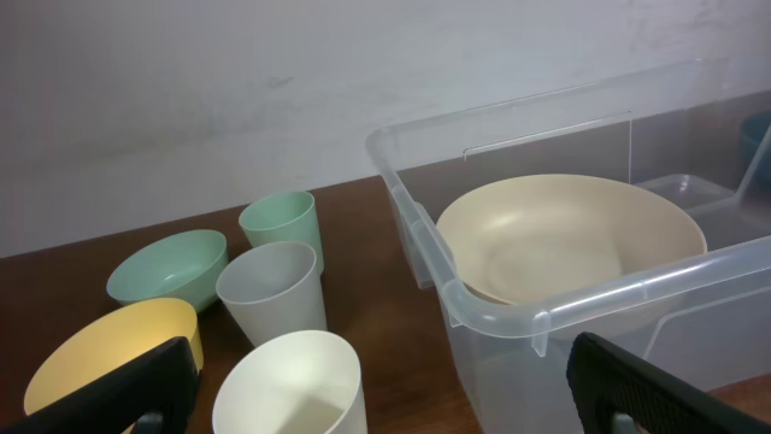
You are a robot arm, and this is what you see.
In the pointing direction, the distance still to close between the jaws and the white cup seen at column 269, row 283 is 203 millimeters.
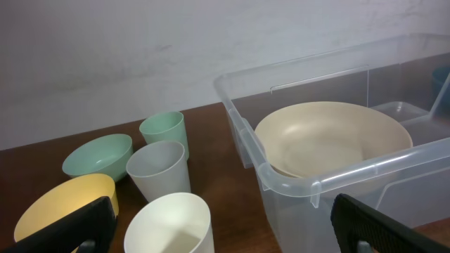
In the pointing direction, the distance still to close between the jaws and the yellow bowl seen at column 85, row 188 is 193 millimeters.
